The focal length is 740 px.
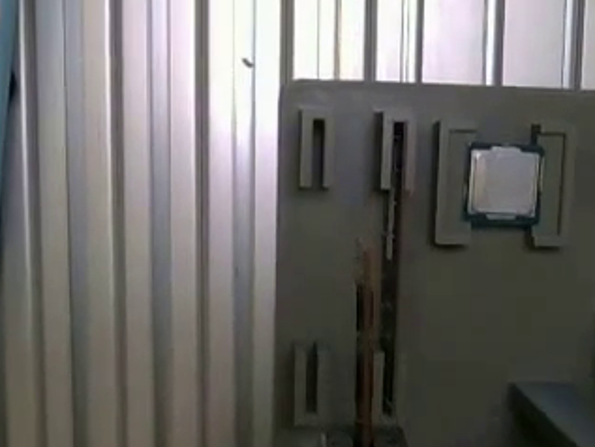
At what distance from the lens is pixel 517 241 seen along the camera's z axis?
14.06 inches

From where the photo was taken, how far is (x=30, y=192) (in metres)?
0.354

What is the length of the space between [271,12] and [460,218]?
0.431ft

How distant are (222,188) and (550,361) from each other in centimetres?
18.3

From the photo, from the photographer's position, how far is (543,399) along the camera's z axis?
0.340m

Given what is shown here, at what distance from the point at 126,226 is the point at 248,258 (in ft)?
0.198

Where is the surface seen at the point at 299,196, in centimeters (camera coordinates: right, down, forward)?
(0.1, -1.3, 35.2)

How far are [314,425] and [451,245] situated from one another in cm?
11.0

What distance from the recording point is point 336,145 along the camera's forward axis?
0.349m

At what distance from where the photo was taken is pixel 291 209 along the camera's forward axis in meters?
0.353

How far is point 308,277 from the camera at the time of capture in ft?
1.167

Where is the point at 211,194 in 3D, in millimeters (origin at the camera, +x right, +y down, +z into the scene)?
(-41, -14, 357)

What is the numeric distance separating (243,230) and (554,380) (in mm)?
171

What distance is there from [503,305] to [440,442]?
0.247 ft

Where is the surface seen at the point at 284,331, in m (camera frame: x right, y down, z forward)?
(-0.006, 0.052, 0.358)

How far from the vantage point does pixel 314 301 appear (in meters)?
0.356

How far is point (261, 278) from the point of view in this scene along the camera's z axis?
0.361 m

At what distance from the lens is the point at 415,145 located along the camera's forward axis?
0.340 metres
